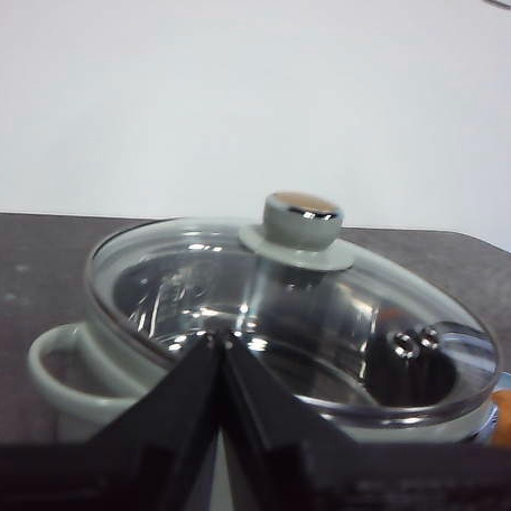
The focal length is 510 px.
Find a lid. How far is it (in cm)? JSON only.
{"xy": [363, 340], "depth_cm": 34.9}
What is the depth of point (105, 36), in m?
0.723
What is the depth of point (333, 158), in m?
0.952
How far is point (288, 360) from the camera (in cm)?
36.5
